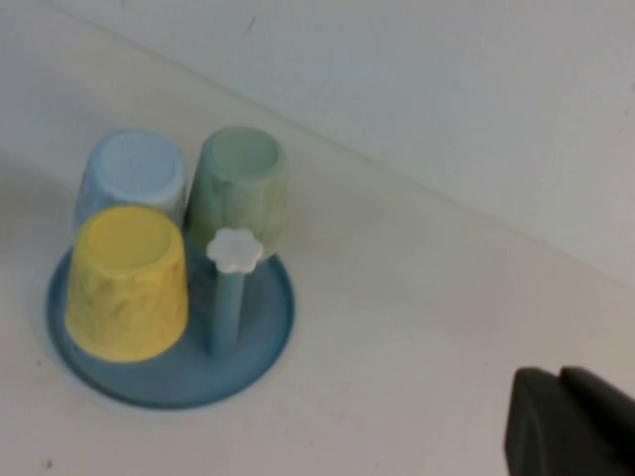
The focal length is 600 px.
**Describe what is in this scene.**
Three upside-down cup-like objects, one yellow, one light blue and one green, are grouped on a round blue base. A blue post with a white flower-shaped top rises from the base. The surface around it is pale and mostly empty, and a dark object shows at the bottom right edge.

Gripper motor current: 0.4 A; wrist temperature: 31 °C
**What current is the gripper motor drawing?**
0.4 A

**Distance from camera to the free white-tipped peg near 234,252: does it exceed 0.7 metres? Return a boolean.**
false

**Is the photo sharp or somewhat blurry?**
Somewhat blurry

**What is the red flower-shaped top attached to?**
The flower-shaped top is white, on a blue post.

